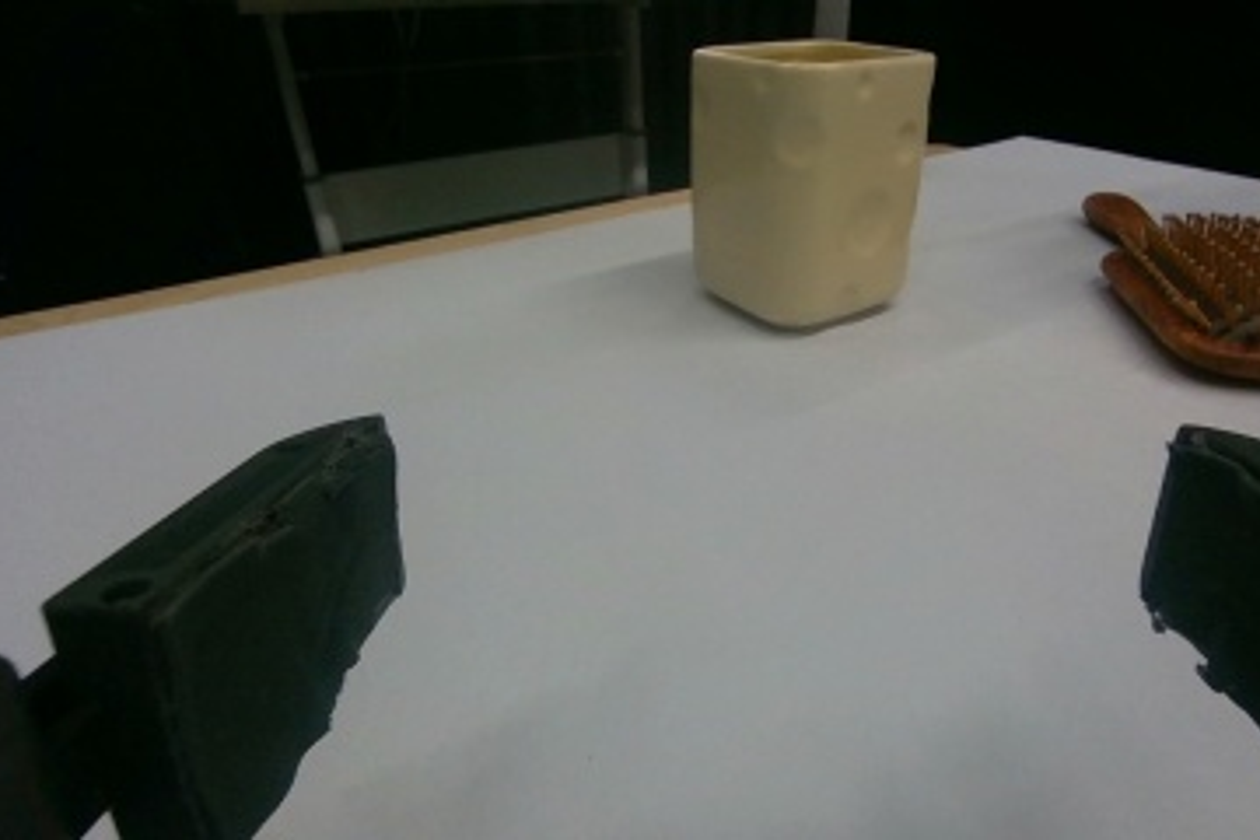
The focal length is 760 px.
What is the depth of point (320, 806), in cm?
15.2
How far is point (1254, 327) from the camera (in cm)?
29.4
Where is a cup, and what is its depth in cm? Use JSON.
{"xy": [813, 173], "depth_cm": 29.9}
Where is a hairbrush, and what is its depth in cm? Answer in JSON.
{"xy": [1251, 292], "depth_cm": 30.7}
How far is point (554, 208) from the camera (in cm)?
188.5
